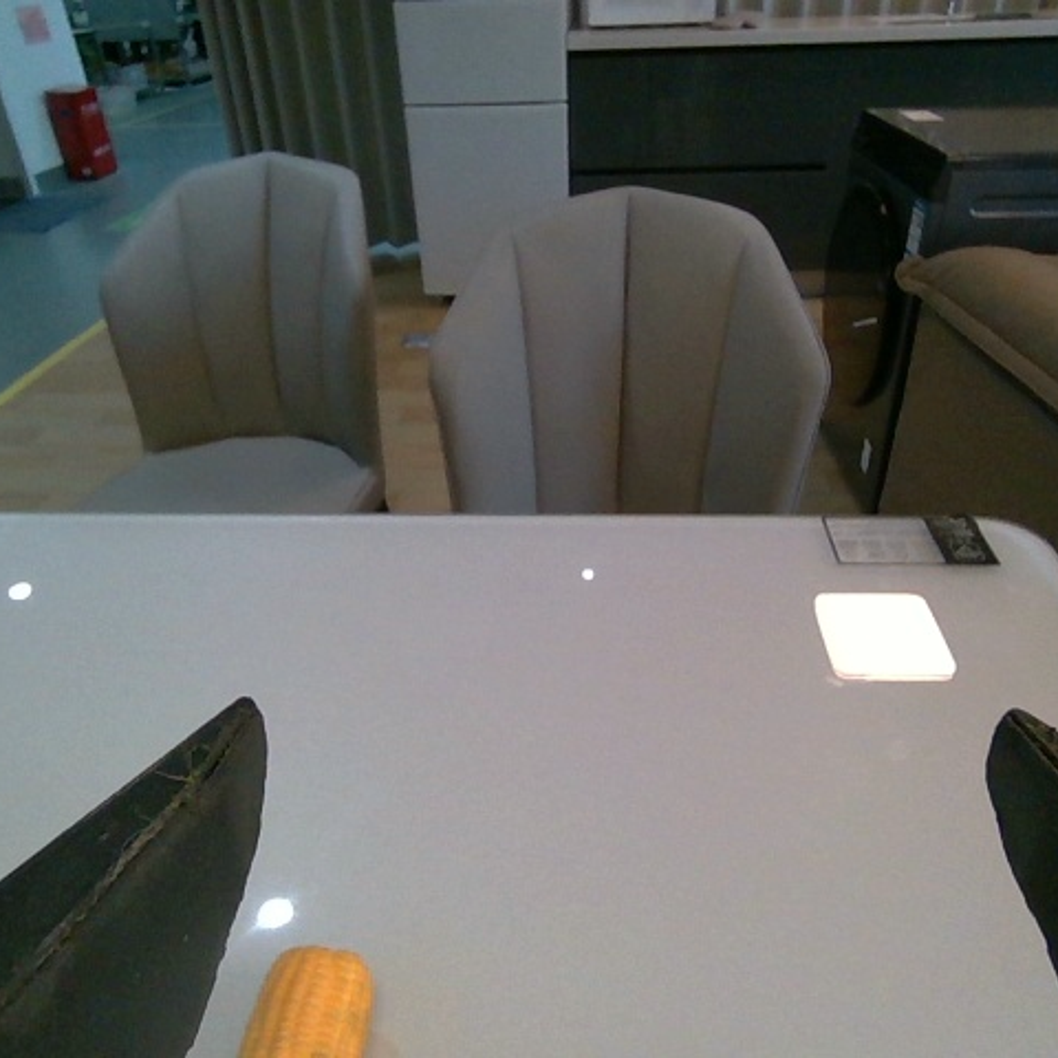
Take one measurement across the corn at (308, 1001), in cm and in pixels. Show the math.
Actual span: about 5.0 cm
Edges: (256, 1001), (373, 1001)
Span in the image = 373 - 256 = 117 px
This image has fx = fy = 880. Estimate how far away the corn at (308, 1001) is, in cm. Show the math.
Distance from the camera = focal length * actual span / span in the image = 880 * 5.0 / 117 = 37.6 cm
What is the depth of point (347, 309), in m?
1.265
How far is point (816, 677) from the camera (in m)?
0.641
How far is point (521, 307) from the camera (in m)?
1.011
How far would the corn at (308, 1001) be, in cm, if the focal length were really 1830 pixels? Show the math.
Distance from the camera = focal length * actual span / span in the image = 1830 * 5.0 / 117 = 78.2 cm
